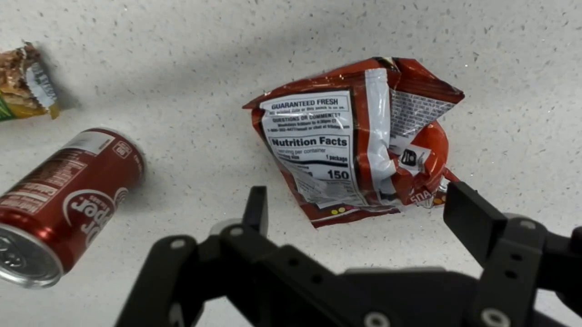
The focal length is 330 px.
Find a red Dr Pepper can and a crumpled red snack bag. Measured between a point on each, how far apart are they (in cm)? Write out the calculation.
Red Dr Pepper can: pixel (77, 191), depth ≈ 20.5 cm
Crumpled red snack bag: pixel (328, 149), depth ≈ 18.9 cm
Offset in the image plane ≈ 15.4 cm
Depth offset = 20.5 − 18.9 = 1.6 cm
Distance = √(offset in the image plane² + depth offset²) = √(15.4² + 1.6²) = 15.5 cm
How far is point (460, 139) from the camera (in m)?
0.235
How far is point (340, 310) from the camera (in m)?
0.073
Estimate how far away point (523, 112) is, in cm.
21.9
